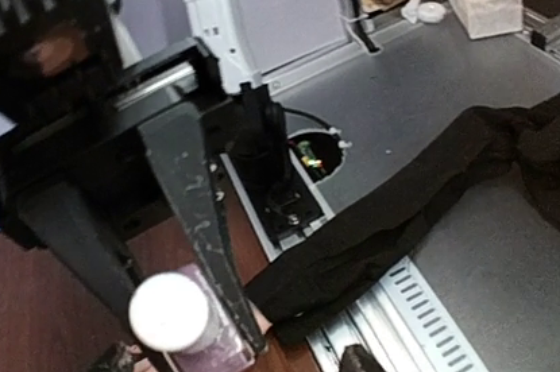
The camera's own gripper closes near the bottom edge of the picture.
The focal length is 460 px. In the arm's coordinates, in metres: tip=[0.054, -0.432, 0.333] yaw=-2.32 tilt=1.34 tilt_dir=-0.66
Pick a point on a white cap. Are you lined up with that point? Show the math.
White cap: at (170, 310)
Going straight down, the gripper lands at: (236, 368)
Error right in the picture ~ -0.006 m
Error up in the picture ~ 0.005 m
Picture right, in the arm's axes = (cos(yaw), sin(yaw)) = (cos(-2.32), sin(-2.32)) = (-0.681, -0.732)
Picture up, in the arm's axes = (-sin(yaw), cos(yaw)) = (0.732, -0.681)
Move = error right * picture right + error up * picture up = -0.006 * (-0.681, -0.732) + 0.005 * (0.732, -0.681) = (0.008, 0.001) m
Goal = tip + move = (0.054, -0.432) + (0.008, 0.001) = (0.062, -0.431) m
Distance to move = sqrt(0.008**2 + 0.001**2) = 0.008 m
Lined up (within 0.02 m)? 0.008 < 0.02, so yes
